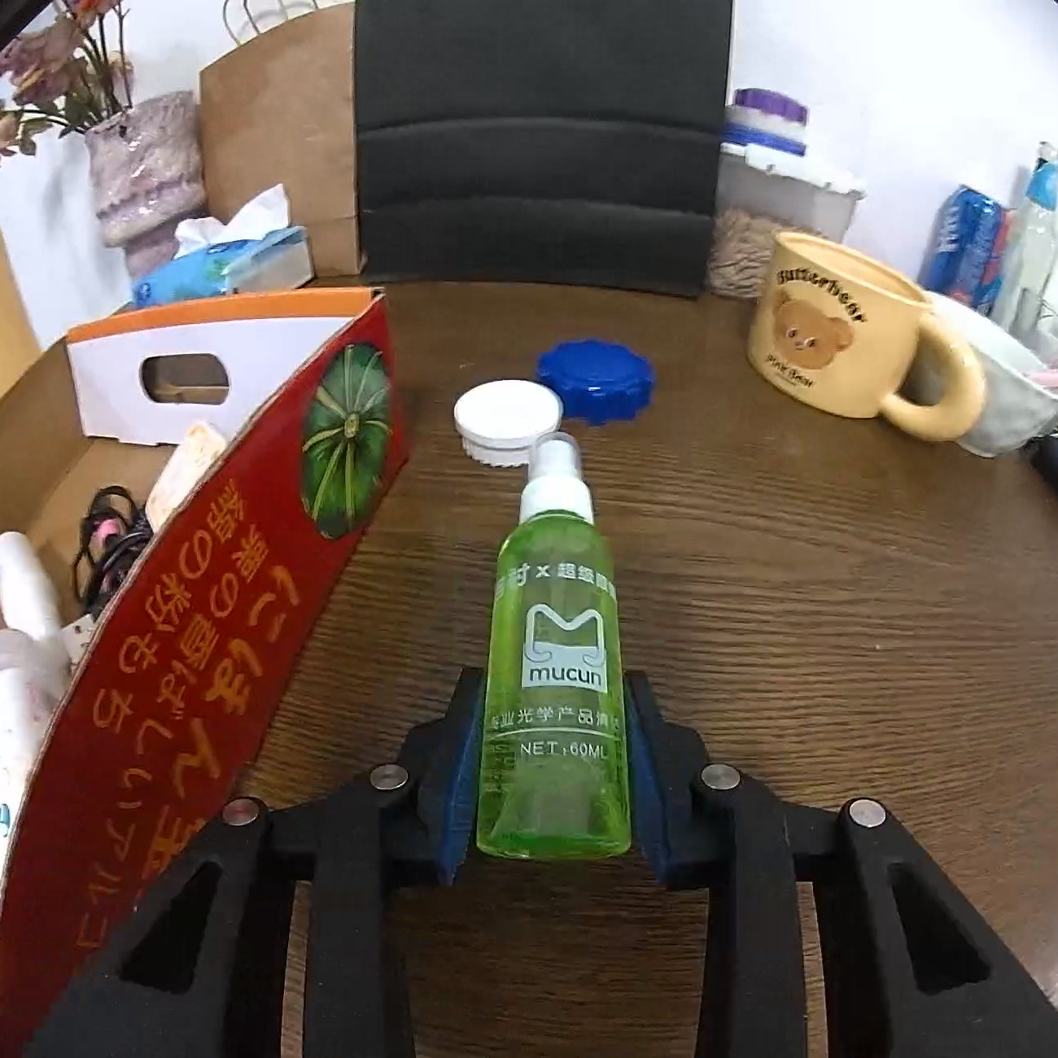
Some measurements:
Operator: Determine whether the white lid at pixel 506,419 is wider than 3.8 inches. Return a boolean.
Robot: False
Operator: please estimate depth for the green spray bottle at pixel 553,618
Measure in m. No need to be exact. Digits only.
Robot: 0.11
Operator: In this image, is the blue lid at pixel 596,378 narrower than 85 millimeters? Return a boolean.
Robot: True
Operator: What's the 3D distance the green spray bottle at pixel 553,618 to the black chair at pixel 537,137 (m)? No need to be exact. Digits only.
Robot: 0.31
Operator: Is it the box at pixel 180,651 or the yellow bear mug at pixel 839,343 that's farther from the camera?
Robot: yellow bear mug
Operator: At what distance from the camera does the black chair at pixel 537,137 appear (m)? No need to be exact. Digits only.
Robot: 0.24
